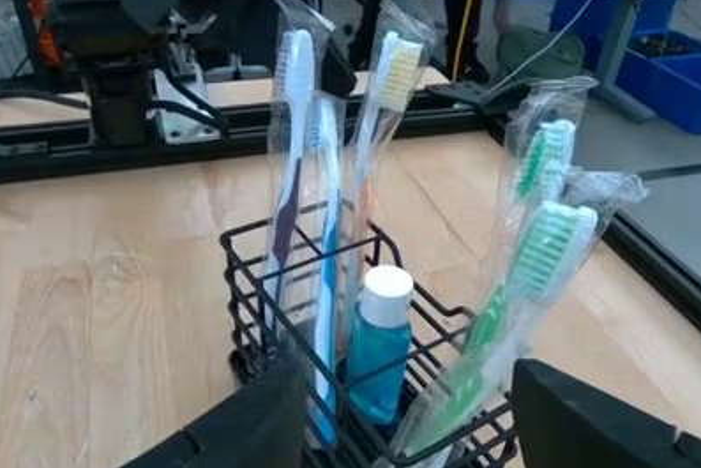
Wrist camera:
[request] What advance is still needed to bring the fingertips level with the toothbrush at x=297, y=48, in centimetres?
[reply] 16.5
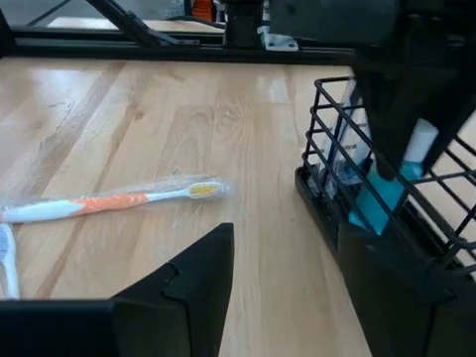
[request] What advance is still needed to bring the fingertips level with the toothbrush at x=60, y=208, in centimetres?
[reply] 13.3
